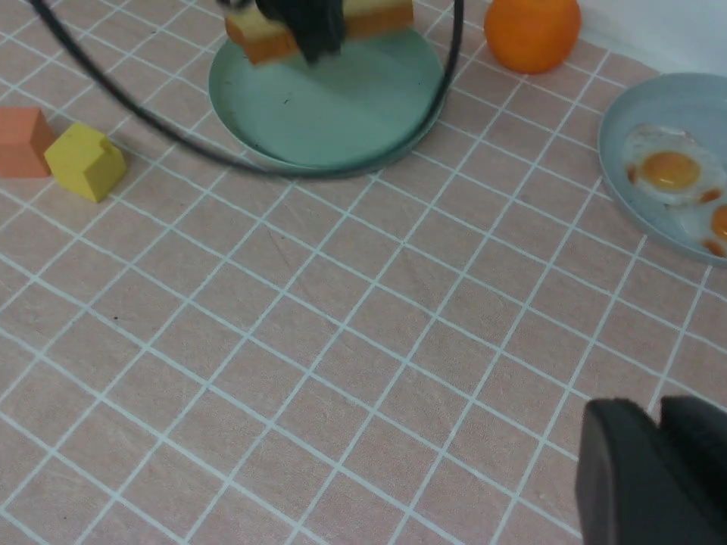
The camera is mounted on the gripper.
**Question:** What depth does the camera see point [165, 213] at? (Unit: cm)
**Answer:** I'd estimate 50.4 cm.

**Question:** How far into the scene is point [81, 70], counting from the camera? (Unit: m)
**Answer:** Around 0.583 m.

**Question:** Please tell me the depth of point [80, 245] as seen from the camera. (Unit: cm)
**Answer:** Roughly 48.6 cm from the viewpoint.

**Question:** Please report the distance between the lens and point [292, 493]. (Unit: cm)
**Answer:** Roughly 39.5 cm.

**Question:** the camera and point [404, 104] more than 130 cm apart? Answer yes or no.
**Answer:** no

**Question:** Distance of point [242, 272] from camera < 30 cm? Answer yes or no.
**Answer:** no

